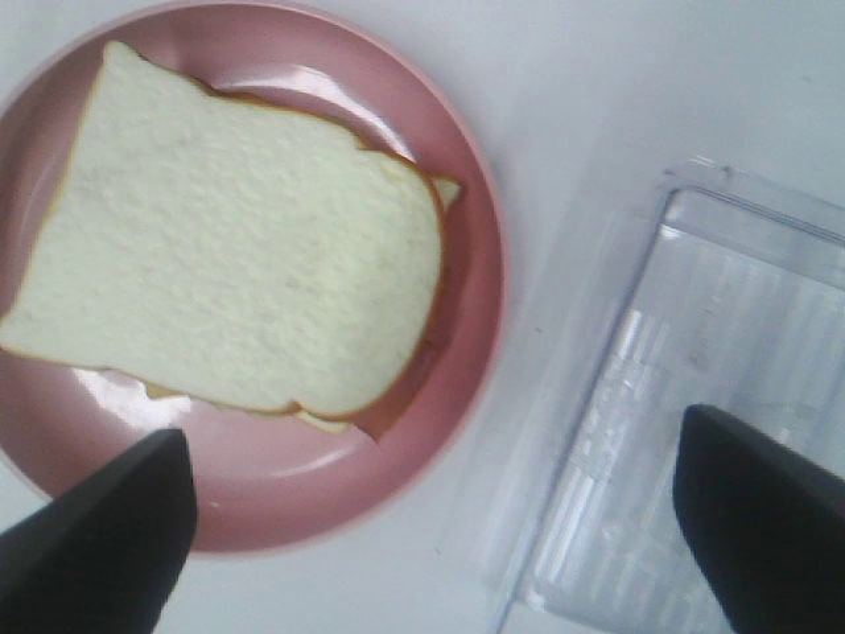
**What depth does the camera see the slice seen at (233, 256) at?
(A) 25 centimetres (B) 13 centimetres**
(A) 25 centimetres

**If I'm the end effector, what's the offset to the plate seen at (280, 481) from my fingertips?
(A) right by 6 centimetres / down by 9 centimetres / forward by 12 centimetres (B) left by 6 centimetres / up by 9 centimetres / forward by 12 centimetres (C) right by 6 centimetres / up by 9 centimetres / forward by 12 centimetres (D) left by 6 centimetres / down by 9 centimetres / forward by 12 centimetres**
(D) left by 6 centimetres / down by 9 centimetres / forward by 12 centimetres

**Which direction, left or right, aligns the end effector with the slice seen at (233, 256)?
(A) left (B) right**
(A) left

